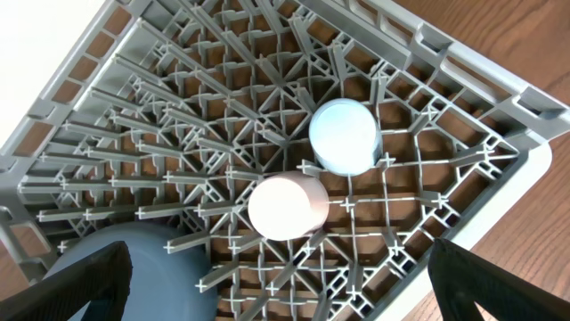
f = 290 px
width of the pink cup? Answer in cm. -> 8.1
